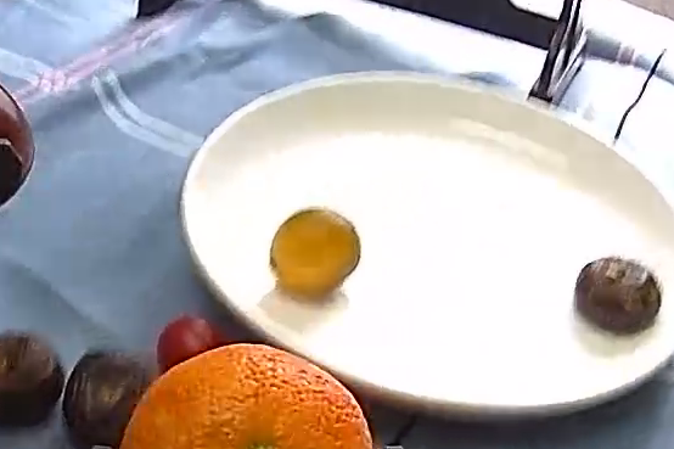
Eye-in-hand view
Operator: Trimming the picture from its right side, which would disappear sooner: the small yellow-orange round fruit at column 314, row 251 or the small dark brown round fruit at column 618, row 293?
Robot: The small dark brown round fruit.
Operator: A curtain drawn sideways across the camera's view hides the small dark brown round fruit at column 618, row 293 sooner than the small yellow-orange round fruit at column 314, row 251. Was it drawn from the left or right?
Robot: Right.
